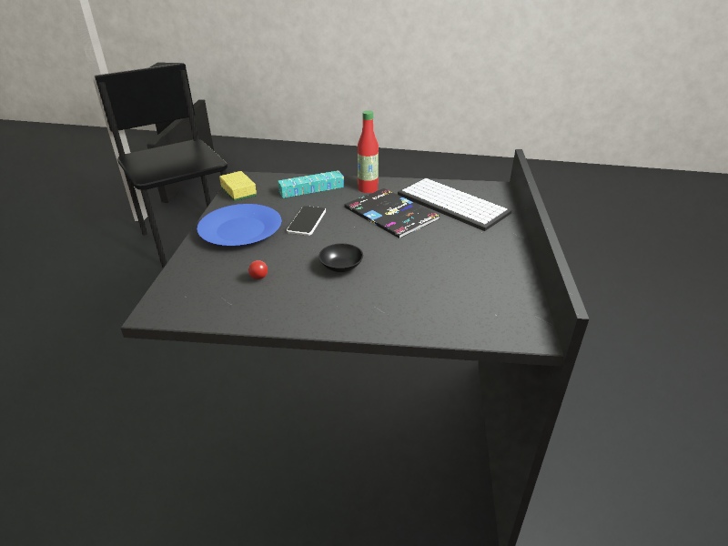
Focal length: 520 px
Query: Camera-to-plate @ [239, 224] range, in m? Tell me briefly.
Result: It's roughly 1.38 m from the lens.
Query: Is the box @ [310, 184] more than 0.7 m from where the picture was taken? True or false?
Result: true
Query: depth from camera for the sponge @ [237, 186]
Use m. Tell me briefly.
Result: Maybe 1.49 m.
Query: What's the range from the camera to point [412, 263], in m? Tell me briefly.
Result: Close to 1.23 m.
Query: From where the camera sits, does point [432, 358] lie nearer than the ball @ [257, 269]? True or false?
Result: false
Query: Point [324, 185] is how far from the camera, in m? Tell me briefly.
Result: Depth: 1.54 m.
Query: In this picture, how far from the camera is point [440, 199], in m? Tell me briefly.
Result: Its depth is about 1.46 m.
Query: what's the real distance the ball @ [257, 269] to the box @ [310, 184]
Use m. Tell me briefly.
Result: Around 0.45 m.
